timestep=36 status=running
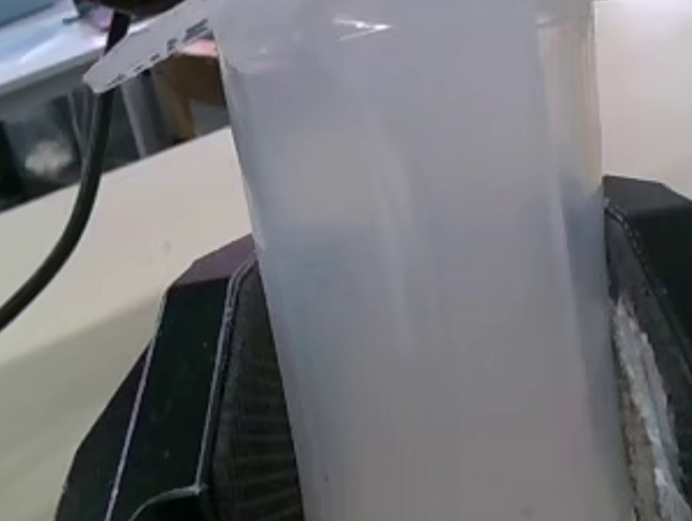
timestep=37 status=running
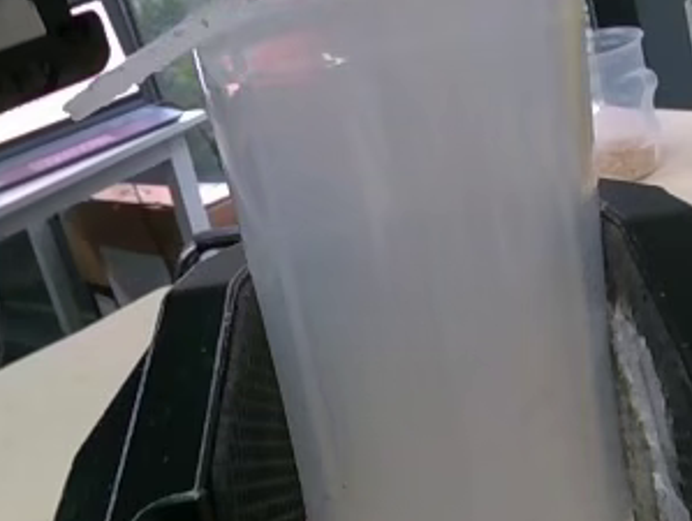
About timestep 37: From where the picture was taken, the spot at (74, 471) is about 0.067 m away.
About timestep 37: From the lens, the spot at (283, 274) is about 0.081 m away.
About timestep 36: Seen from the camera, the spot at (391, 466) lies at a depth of 0.081 m.
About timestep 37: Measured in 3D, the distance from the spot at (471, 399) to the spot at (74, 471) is 0.033 m.
